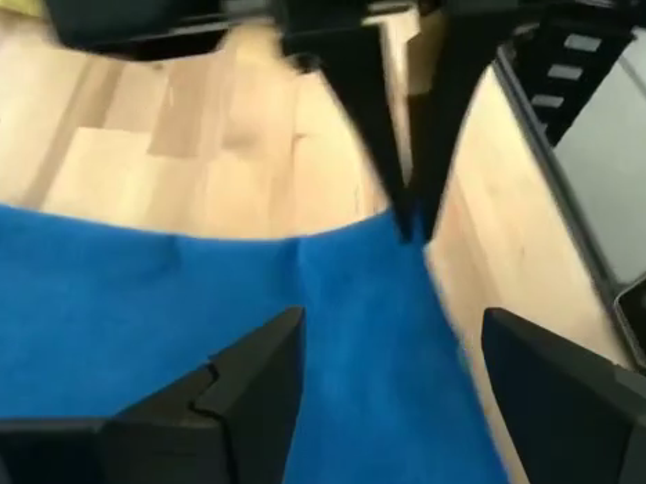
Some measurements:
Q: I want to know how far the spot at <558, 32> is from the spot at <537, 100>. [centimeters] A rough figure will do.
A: 9 centimeters.
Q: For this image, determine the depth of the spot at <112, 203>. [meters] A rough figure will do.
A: 0.25 meters.
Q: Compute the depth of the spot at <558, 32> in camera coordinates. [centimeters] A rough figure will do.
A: 52 centimeters.
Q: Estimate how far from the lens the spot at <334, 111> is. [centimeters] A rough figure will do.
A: 34 centimeters.
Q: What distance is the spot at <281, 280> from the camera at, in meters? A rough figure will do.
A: 0.24 meters.
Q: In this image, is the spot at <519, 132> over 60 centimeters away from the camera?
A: No.
